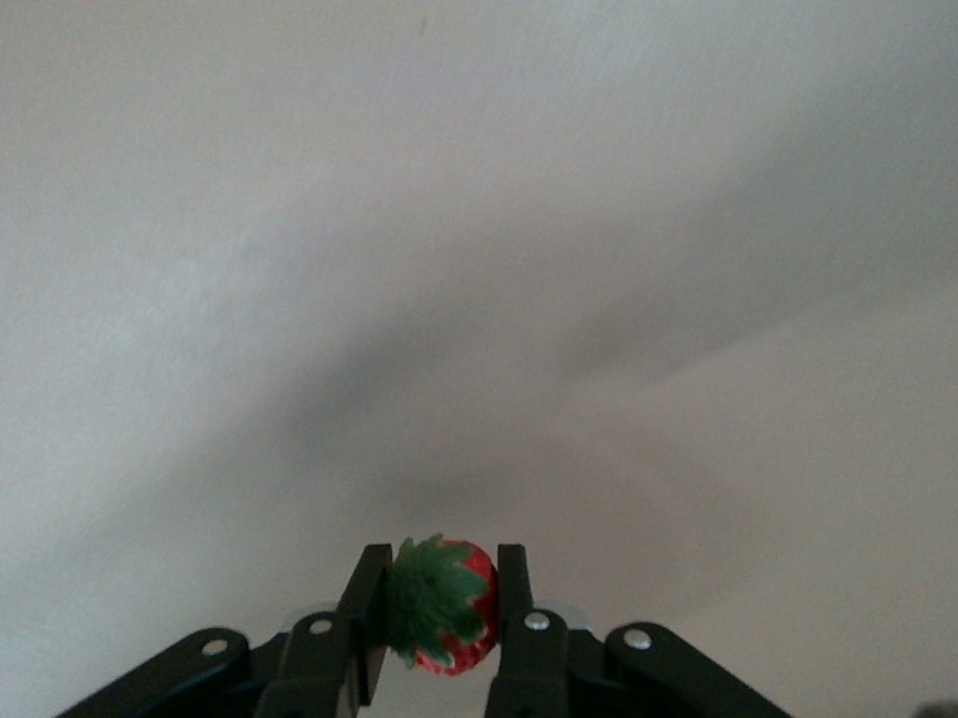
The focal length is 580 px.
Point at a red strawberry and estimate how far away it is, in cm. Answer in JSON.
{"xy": [446, 605], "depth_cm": 13.3}
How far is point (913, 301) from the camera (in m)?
0.228
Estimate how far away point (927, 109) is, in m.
0.202
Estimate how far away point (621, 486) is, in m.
0.271
